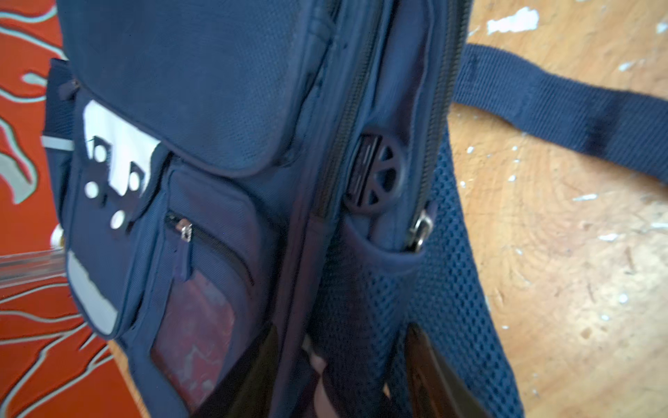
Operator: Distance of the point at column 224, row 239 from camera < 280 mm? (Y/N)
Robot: Y
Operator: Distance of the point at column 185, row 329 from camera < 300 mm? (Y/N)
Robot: Y
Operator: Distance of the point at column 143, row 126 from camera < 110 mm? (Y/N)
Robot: N
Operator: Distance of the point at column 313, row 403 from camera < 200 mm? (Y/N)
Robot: Y
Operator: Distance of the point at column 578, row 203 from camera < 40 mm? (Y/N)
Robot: N
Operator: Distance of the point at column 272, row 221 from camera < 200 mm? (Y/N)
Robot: Y
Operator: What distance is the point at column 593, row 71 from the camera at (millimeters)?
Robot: 98
